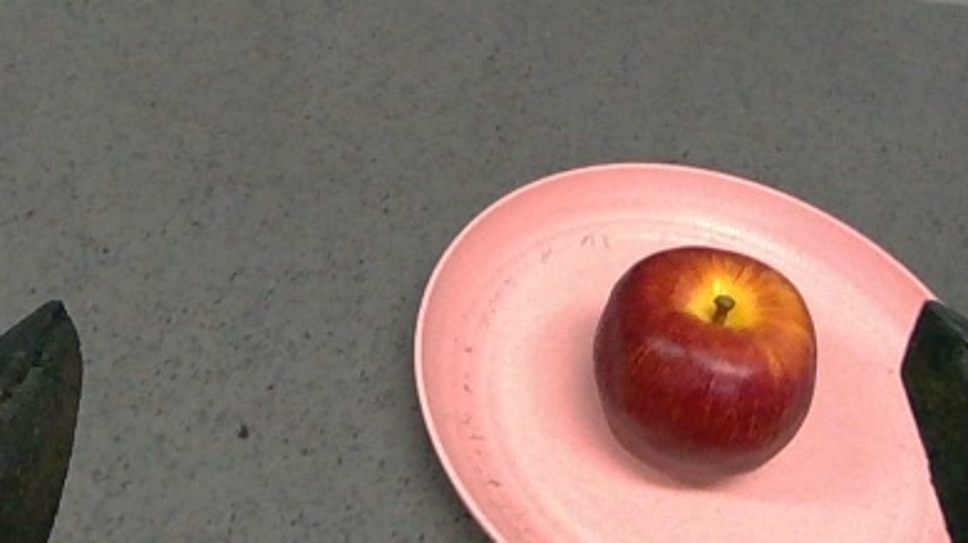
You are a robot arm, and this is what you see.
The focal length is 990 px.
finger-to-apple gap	25.3 centimetres.
